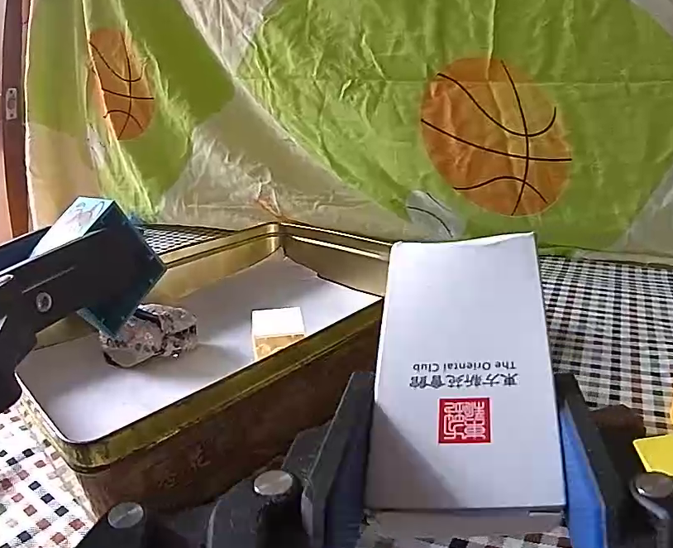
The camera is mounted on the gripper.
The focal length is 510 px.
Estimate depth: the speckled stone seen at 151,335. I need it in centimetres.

30.8 centimetres

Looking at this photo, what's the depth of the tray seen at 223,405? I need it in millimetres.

208 millimetres

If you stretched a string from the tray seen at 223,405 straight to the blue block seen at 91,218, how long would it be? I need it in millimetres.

97 millimetres

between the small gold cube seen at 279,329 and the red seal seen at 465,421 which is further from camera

the small gold cube

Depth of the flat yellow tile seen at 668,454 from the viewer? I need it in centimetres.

16.9 centimetres

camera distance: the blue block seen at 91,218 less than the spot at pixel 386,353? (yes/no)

no

